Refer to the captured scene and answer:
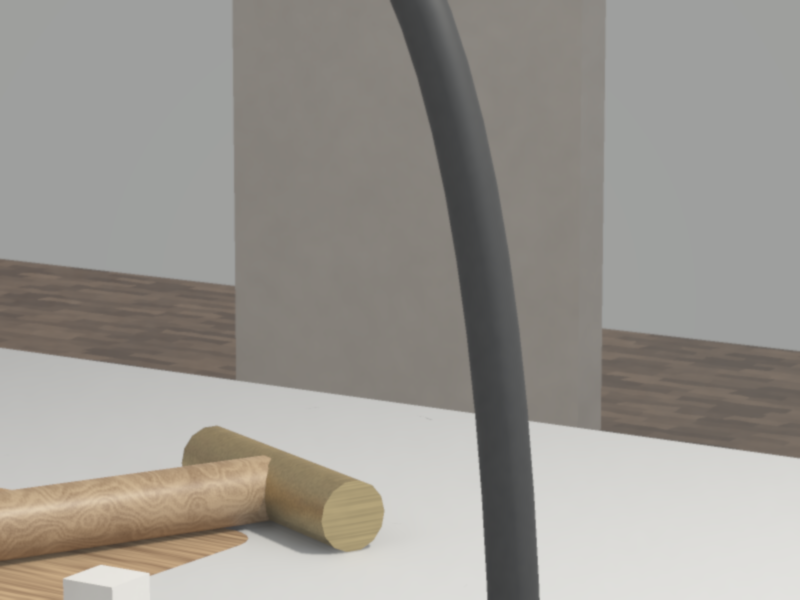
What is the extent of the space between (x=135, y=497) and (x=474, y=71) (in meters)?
2.50

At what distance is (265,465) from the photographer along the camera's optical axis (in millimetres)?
1076

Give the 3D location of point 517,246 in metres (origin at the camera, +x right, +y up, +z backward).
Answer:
(0.145, 0.066, -3.512)

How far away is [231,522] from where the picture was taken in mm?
1069

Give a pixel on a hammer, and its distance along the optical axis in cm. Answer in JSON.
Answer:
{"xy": [193, 501], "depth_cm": 105.5}

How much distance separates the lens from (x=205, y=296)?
250.73 inches

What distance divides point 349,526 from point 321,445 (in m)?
0.18

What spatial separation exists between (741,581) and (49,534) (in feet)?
0.82

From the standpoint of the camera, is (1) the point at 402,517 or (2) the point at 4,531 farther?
(1) the point at 402,517

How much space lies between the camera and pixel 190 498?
3.458 feet

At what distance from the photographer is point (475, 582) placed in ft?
3.29

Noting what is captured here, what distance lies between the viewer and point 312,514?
1.04 meters

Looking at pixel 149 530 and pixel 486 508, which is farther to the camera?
pixel 149 530

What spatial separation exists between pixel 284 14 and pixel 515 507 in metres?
2.99

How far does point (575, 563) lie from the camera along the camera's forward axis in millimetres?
1028

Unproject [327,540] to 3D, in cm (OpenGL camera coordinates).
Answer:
(-2.7, -8.8, -103.8)

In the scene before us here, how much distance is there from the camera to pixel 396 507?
1110 millimetres

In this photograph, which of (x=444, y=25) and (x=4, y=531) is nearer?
(x=444, y=25)
